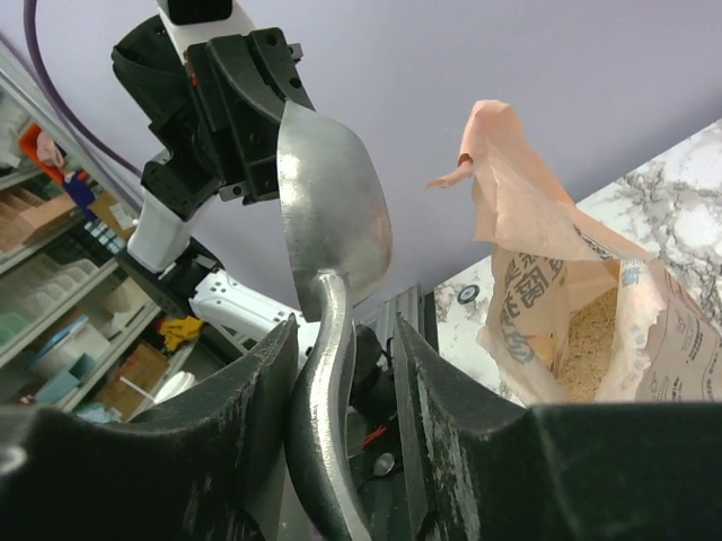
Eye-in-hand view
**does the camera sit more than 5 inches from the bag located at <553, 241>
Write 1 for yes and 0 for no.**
1

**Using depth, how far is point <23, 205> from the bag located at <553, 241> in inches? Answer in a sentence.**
The straight-line distance between point <23, 205> and the bag located at <553, 241> is 100.7 inches.

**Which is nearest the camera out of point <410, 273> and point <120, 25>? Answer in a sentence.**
Checking point <410, 273> against point <120, 25>, the one with less depth is point <120, 25>.

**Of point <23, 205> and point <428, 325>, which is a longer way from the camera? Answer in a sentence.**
In this photo, of point <23, 205> and point <428, 325>, the more distant one is point <23, 205>.

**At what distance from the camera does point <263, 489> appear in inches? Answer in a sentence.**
From the viewpoint of this photo, point <263, 489> is 3.7 inches away.

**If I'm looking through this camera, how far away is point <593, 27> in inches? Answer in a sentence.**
Point <593, 27> appears at a camera distance of 23.9 inches.

